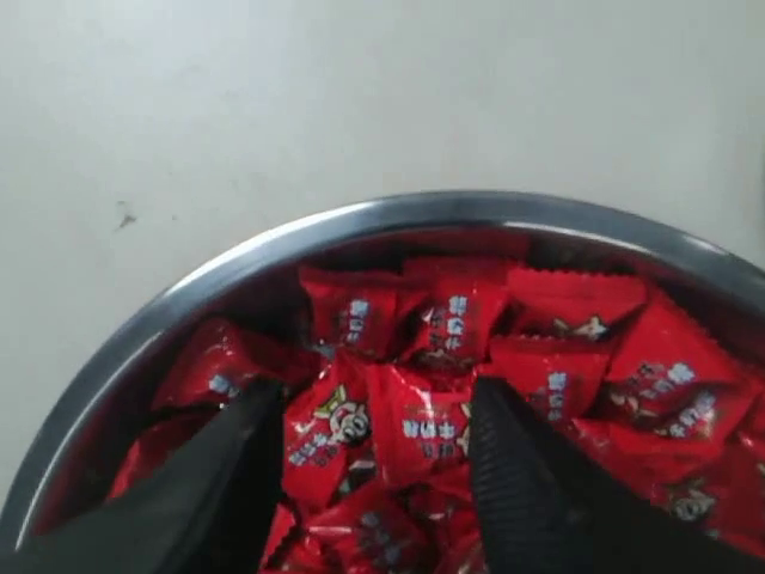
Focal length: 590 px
Is the straight-line distance from the robot's fingertips to the red candy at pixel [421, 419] more than 0.5 inches? Yes or no?
Answer: yes
with the red candy as reference, is the steel bowl at pixel [248, 284] up or down in the image
Answer: up
left or right: which way must the steel bowl at pixel [248, 284] shift to be centred horizontally in the frame?
Answer: right
